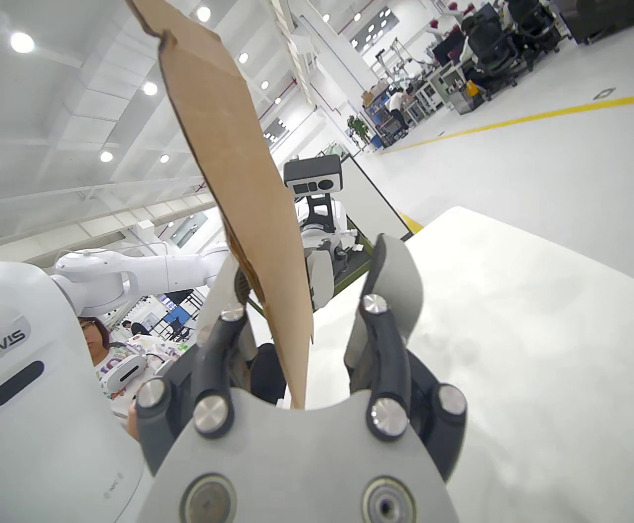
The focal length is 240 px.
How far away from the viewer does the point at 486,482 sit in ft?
0.648

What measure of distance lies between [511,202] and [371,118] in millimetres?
4491

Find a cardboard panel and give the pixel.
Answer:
(232,164)

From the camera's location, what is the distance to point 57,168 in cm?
392.1

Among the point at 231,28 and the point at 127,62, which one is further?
the point at 231,28

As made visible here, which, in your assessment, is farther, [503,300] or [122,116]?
[122,116]

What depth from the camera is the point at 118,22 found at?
9.975 feet

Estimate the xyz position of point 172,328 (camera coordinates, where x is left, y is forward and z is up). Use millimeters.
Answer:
(2995, 4947, -1716)

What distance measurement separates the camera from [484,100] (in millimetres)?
2811

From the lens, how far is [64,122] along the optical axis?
11.702 feet

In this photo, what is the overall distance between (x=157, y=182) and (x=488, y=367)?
7271mm

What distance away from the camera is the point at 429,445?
58 mm

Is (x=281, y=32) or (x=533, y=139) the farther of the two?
(x=281, y=32)

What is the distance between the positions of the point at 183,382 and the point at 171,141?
689.7 cm

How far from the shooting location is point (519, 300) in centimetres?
30.4

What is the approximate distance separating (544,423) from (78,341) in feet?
2.029

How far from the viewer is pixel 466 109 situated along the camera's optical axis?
295.6 centimetres

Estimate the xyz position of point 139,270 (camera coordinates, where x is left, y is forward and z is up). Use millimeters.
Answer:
(378, 504, -48)
